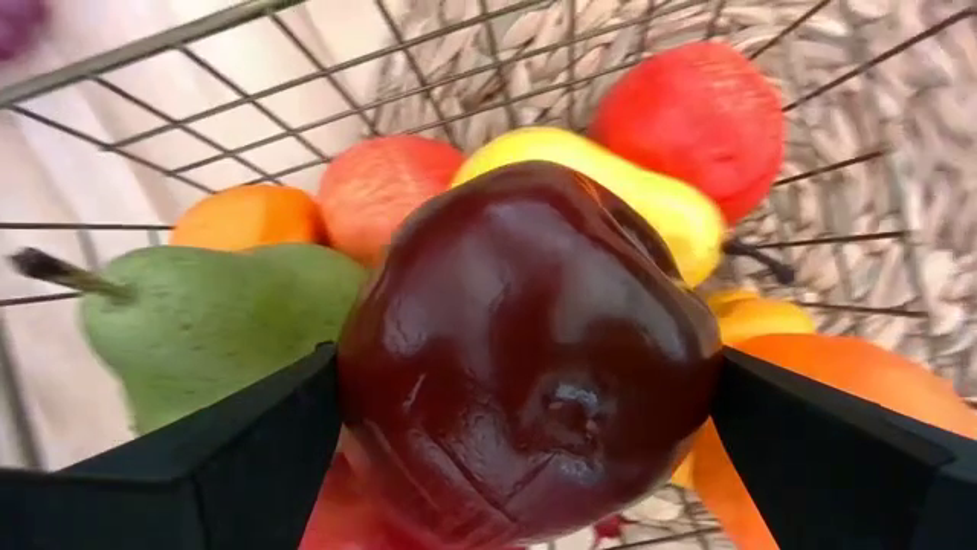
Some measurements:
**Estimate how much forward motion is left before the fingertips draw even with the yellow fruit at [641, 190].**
About 4.7 centimetres.

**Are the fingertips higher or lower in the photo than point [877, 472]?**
Higher.

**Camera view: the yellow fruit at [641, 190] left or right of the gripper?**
Right.

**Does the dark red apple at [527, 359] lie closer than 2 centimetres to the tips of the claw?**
No.

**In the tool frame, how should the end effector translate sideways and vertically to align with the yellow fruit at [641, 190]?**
Right: 3.4 centimetres, up: 2.9 centimetres.

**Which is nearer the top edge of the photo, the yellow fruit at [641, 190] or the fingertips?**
The yellow fruit at [641, 190].

